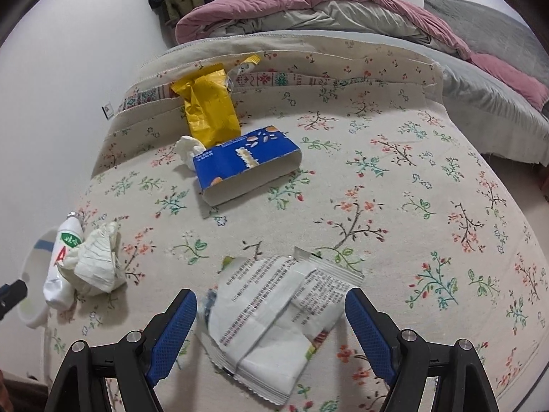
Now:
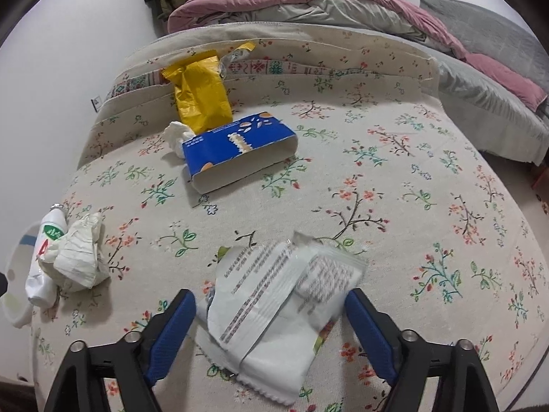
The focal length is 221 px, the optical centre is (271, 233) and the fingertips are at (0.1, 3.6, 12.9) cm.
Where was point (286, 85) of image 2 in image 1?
[292, 96]
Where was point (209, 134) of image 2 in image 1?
[218, 148]
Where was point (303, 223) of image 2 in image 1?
[305, 234]
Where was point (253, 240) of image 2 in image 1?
[259, 249]
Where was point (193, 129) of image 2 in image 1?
[203, 143]
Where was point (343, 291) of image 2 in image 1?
[337, 302]
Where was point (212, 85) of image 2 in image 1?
[220, 99]
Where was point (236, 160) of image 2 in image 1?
[244, 175]
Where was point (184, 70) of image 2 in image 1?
[193, 84]
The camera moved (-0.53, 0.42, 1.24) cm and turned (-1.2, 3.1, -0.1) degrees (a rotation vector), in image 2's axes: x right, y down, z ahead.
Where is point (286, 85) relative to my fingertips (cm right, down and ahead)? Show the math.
Same point in image 1: (292, 96)
Lens distortion: too large to triangulate
Estimated depth: about 25.2 cm
Right of the camera: about 2.1 cm
Down from the camera: about -20.2 cm
Offset = (right, down, depth) - fingertips = (2.1, -20.2, 25.2) - (0.1, 3.6, 12.9) = (2.0, -23.8, 12.3) cm
Is that point where the fingertips would close? no
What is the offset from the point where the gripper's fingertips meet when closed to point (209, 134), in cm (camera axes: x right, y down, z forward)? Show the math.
Same point in image 1: (218, 148)
Lens distortion: too large to triangulate
Estimated depth: about 18.0 cm
Right of the camera: about -5.6 cm
Down from the camera: about -8.9 cm
Offset = (right, down, depth) - fingertips = (-5.6, -8.9, 18.0) - (0.1, 3.6, 12.9) = (-5.7, -12.5, 5.1) cm
Is that point where the fingertips would close? no
